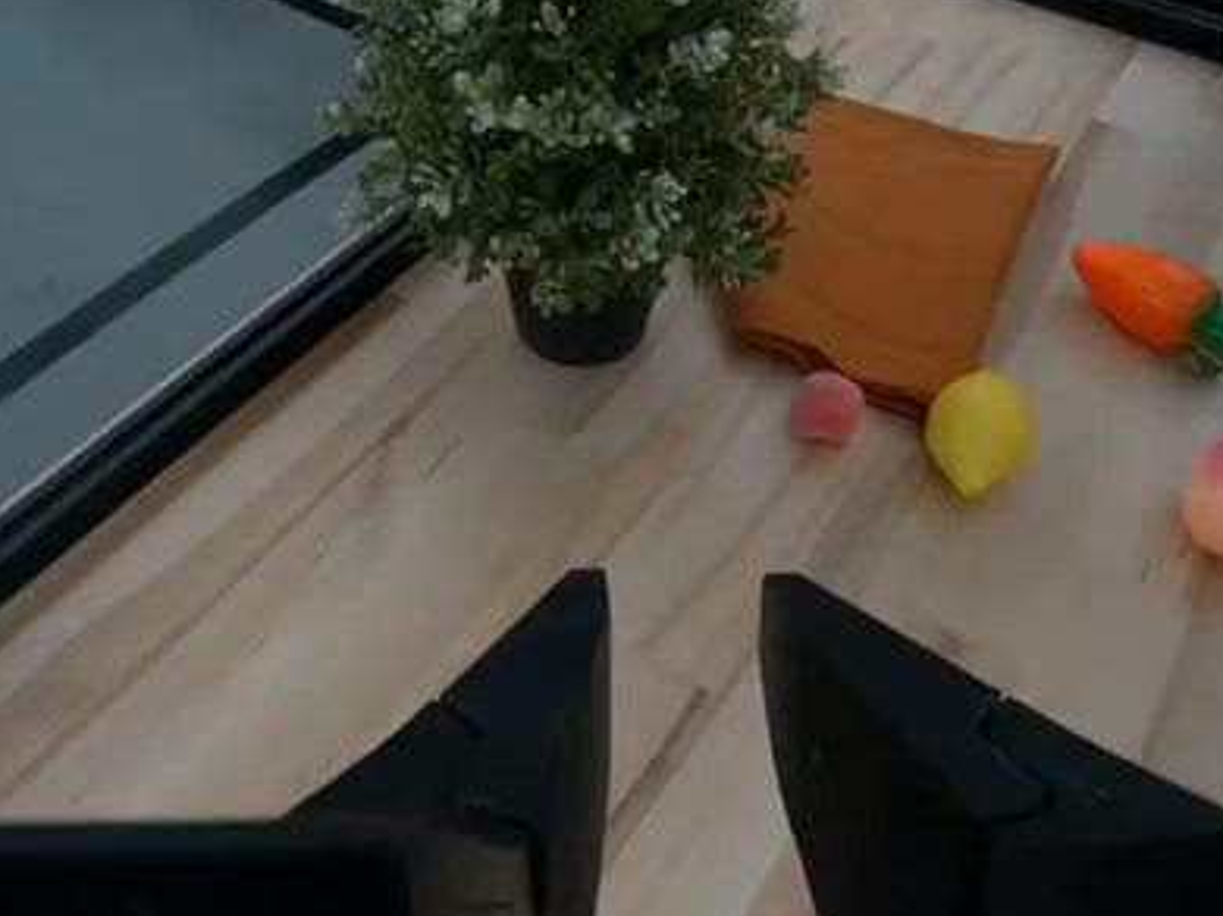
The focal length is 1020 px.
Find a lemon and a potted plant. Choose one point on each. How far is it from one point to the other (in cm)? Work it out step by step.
Lemon: at (983, 418), depth ≈ 42.1 cm
Potted plant: at (594, 86), depth ≈ 33.5 cm
Gap in the image plane ≈ 19.4 cm
Depth gap = 42.1 - 33.5 = 8.6 cm
Total distance = √(gap in the image plane² + depth gap²) = √(19.4² + 8.6²) = 21.2 cm
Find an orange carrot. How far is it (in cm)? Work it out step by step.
Pixel: (1158, 299)
Edges: (1138, 340), (1182, 264)
Span in pixels = √((1182 - 1138)² + (340 - 264)²) = 88 px
True span ≈ 4.0 cm
Depth = focal length · true span / span in pixels = 1020 · 4.0 / 88 = 46.4 cm
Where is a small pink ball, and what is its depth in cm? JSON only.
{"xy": [829, 399], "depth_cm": 44.8}
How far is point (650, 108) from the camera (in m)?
0.334
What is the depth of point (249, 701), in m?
0.376
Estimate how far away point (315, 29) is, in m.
2.358
